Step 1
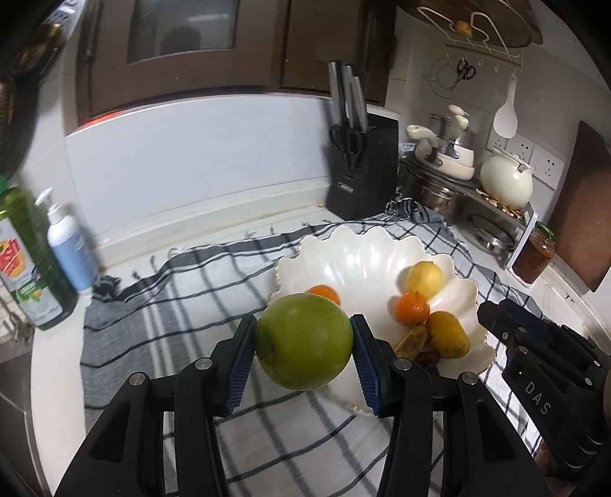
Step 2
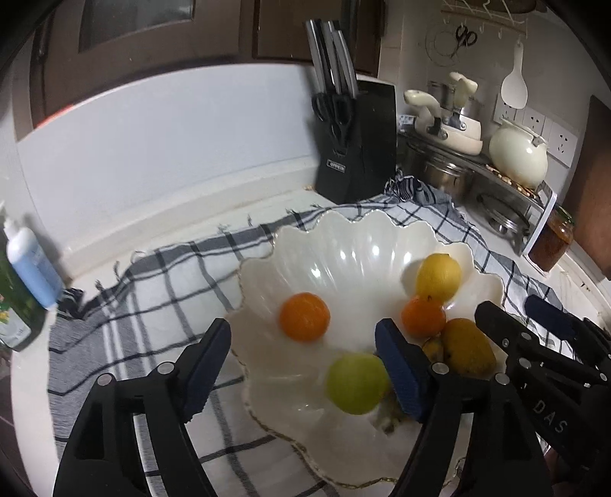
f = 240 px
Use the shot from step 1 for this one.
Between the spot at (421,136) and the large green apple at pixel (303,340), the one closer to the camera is the large green apple at pixel (303,340).
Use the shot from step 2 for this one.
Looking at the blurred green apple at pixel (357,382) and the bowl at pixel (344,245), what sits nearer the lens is the blurred green apple.
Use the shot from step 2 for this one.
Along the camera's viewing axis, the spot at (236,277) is 27.9 centimetres out.
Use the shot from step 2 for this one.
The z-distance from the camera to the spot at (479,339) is 16.9 centimetres.
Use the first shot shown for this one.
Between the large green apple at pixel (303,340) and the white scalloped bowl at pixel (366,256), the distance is 28.1 centimetres.
